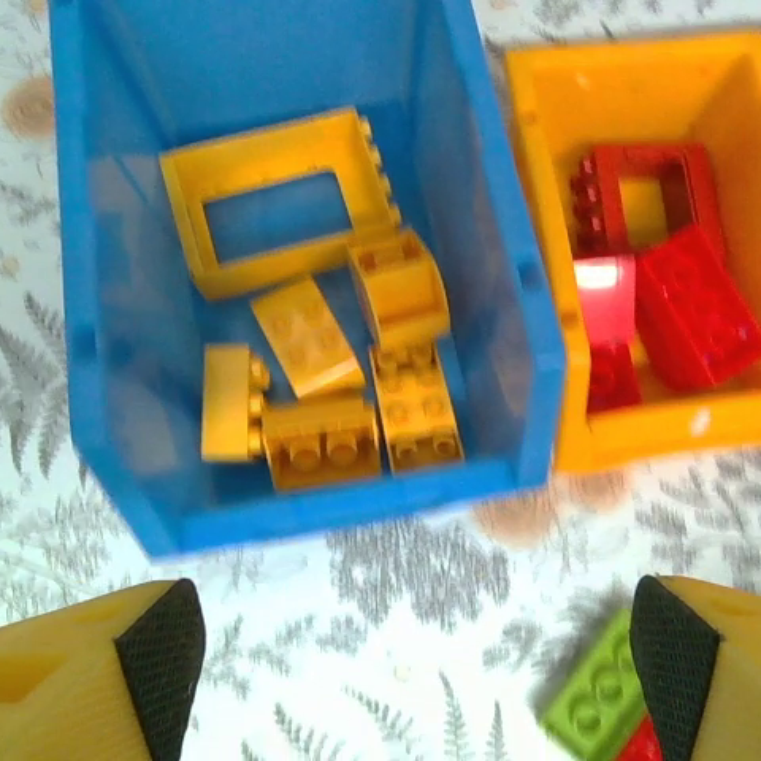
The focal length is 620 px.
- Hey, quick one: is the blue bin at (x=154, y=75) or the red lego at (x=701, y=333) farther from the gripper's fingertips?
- the blue bin
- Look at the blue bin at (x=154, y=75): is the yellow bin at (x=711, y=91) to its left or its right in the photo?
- right
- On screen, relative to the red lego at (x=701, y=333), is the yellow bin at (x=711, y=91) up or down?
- up
